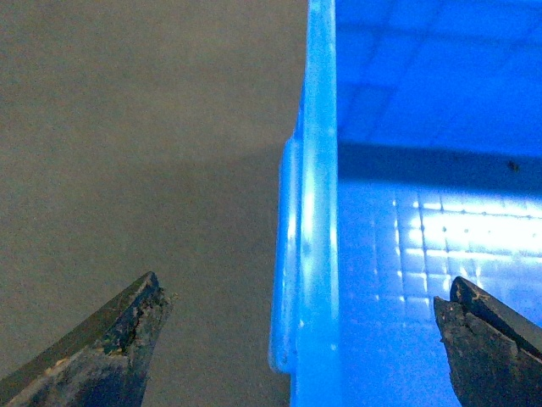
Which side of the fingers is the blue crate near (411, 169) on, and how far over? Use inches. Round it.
5 right
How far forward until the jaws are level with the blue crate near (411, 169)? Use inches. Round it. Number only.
9
